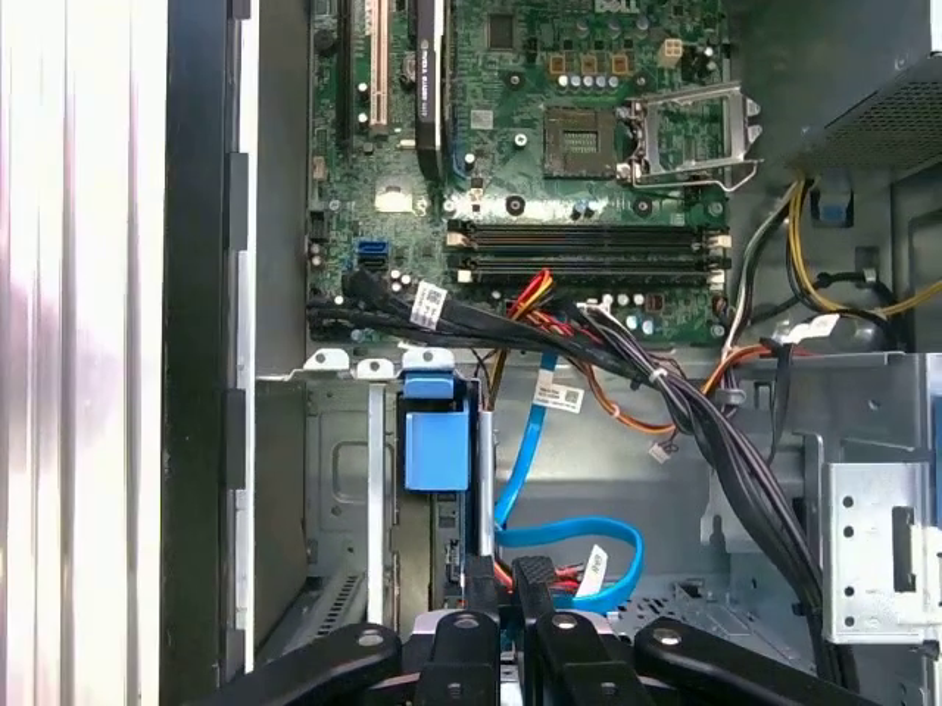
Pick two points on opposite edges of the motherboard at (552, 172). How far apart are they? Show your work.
Real size ≈ 22.1 cm
Edges: (311, 172), (695, 172)
Size in pixels = 695 - 311 = 384 px
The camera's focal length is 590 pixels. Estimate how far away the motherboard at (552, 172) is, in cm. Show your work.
Depth = focal length × real size / size in pixels = 590 × 22.1 / 384 = 34.0 cm
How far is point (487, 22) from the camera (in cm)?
34.6
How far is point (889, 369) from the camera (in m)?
0.213
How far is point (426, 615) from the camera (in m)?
0.121
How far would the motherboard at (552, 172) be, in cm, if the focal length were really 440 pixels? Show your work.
Depth = focal length × real size / size in pixels = 440 × 22.1 / 384 = 25.3 cm
